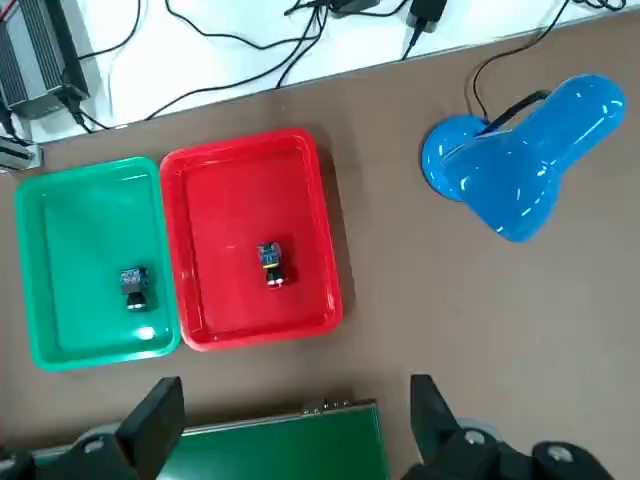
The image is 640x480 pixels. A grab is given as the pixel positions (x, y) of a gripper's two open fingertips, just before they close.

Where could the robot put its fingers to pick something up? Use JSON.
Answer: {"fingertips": [[254, 270], [297, 259]]}

